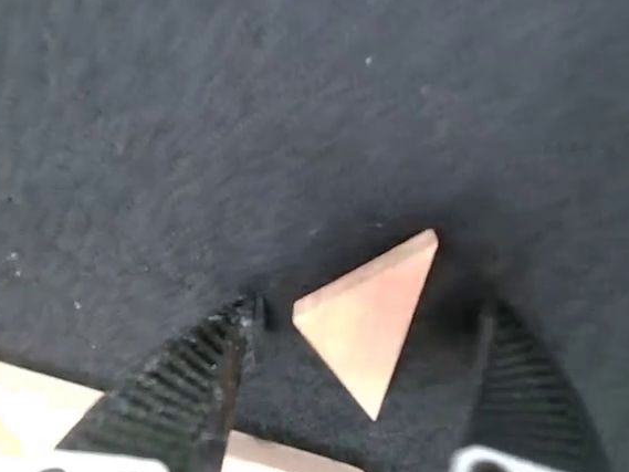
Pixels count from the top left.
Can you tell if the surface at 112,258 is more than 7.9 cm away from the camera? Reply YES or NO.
YES
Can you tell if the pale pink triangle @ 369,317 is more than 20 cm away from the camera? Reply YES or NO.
NO
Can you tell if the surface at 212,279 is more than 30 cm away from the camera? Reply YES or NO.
NO
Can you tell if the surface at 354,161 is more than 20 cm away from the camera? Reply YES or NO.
NO
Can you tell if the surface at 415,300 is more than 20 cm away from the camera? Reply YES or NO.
NO
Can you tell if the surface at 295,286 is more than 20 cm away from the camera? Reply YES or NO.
NO
